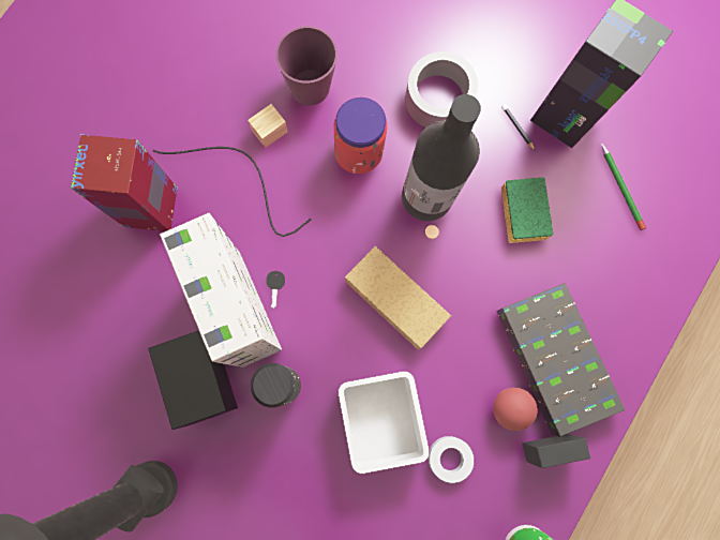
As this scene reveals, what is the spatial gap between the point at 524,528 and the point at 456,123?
537 mm

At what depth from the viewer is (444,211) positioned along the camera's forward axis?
35.39 inches

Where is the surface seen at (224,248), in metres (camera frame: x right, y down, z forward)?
(-0.152, -0.025, 0.701)

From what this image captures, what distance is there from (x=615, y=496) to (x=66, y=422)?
1.237 metres

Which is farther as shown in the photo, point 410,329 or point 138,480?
point 410,329

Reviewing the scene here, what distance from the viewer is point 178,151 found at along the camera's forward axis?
3.080ft

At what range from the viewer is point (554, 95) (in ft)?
2.863

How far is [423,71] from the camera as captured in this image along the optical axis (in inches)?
36.99

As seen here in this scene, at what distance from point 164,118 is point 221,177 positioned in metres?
0.131

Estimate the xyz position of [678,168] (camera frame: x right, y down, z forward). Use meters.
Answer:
(0.468, -0.149, 0.956)

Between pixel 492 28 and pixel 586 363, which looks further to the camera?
pixel 492 28

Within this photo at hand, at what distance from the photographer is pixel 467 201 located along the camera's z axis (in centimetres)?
93.9

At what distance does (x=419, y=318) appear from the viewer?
871 millimetres

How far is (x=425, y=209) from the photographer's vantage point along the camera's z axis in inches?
34.45

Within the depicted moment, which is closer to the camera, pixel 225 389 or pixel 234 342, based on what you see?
pixel 234 342

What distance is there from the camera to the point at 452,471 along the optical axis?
33.61 inches

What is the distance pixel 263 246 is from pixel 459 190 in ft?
0.971
